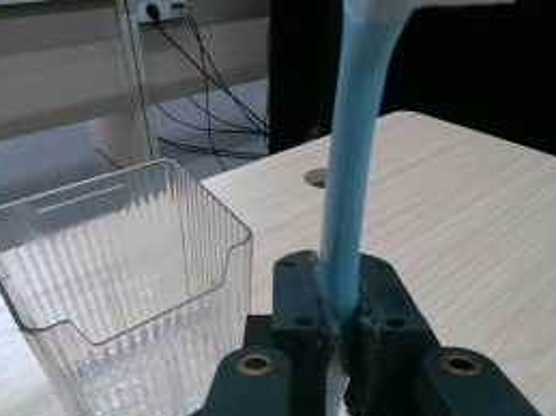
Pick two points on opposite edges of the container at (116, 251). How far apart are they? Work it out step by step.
True span: about 10.8 cm
Opposite edges: (28, 343), (249, 232)
Apparent span = sqrt((249 - 28)^2 + (343 - 232)^2) = 247 px
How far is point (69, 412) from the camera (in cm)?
21.5
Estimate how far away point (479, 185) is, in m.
0.50
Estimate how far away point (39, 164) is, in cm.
200.8
